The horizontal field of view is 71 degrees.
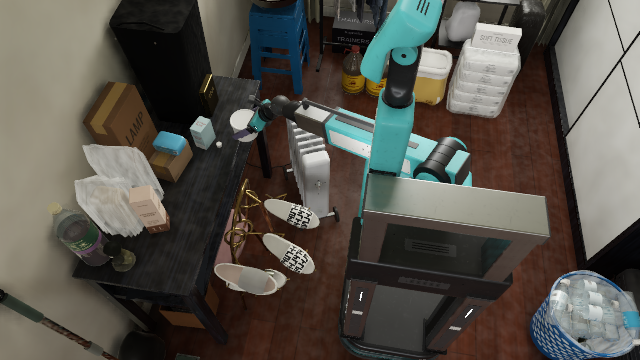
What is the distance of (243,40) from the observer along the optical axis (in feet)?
10.62

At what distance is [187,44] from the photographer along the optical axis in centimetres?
166.9

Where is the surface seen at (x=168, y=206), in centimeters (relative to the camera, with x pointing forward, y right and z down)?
(173.3, -58.4, 10.2)

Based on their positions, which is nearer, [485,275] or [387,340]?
[485,275]

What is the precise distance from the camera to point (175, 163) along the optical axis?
1.75 m

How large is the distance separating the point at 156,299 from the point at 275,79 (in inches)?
73.27

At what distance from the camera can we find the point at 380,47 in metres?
0.83

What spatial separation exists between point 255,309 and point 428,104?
174.4 centimetres

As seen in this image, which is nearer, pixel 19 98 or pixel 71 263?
pixel 19 98

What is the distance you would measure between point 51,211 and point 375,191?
970 mm

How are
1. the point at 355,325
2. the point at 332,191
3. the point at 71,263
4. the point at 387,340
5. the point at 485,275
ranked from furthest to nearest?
1. the point at 332,191
2. the point at 387,340
3. the point at 355,325
4. the point at 71,263
5. the point at 485,275

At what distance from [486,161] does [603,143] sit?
2.091 ft

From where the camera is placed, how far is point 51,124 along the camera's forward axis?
1.40 meters

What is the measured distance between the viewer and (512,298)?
2293 millimetres

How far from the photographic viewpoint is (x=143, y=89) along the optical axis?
1832 mm

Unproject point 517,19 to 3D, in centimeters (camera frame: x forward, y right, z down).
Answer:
(280.2, 123.1, -100.0)

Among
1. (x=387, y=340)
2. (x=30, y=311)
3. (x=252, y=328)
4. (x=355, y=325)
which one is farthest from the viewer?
(x=252, y=328)

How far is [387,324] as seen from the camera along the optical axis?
1.96 metres

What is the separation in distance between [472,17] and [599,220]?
1.37 meters

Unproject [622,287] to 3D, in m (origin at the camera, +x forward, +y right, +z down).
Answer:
(2.118, 1.425, 0.506)

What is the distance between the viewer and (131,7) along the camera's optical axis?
165.3cm

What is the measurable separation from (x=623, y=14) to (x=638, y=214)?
1102mm

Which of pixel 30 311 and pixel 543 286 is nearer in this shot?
pixel 30 311
